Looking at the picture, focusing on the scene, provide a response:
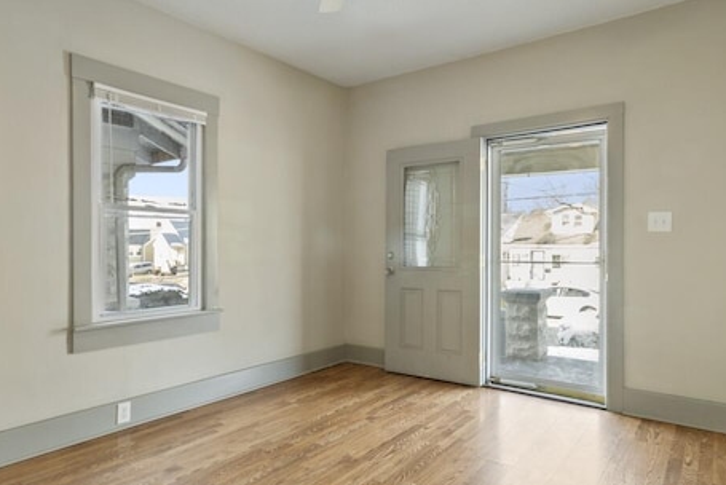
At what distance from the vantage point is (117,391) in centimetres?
295

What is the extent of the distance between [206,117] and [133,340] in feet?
5.55

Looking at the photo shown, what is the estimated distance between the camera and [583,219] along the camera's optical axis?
12.5 feet

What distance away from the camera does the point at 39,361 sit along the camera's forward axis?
259 centimetres

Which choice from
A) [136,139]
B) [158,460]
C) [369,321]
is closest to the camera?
[158,460]

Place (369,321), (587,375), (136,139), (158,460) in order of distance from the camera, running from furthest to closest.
1. (369,321)
2. (587,375)
3. (136,139)
4. (158,460)

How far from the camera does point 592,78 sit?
3.54m

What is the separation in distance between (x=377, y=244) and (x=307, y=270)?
742 mm

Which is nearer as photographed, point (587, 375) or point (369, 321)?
point (587, 375)

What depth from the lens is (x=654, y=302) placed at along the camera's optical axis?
127 inches

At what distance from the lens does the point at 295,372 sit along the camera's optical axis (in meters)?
4.24

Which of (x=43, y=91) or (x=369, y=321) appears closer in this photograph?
(x=43, y=91)

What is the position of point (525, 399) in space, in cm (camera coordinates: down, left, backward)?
(122, -126, -363)

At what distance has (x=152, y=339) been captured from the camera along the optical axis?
3140 millimetres

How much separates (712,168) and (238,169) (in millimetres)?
3319

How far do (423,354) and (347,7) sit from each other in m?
2.87

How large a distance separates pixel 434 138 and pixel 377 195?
2.57 feet

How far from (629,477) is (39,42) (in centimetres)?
395

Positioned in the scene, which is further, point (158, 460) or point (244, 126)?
point (244, 126)

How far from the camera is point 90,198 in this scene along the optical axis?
285 cm

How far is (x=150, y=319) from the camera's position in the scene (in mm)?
3133

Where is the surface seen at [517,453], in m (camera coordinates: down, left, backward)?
(1.20, -0.88, -2.64)

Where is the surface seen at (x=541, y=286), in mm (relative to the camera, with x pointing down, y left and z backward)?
(379, -1517, -4021)
